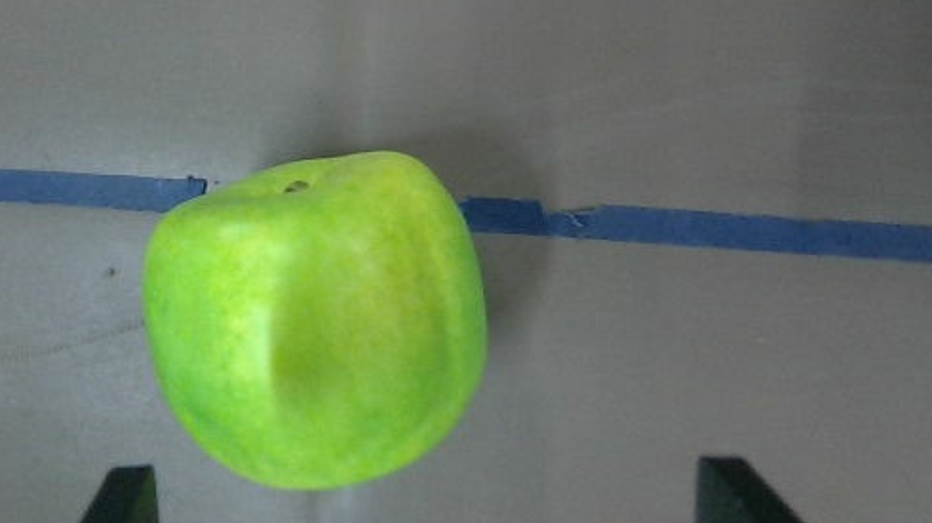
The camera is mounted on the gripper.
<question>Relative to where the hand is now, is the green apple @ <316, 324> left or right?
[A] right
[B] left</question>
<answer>B</answer>
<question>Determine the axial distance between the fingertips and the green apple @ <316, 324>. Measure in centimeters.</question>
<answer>2.4 centimeters</answer>
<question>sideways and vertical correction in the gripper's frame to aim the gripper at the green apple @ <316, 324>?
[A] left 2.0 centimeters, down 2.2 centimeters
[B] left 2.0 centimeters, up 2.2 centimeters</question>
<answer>B</answer>
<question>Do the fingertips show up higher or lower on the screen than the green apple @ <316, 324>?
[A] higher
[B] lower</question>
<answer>B</answer>
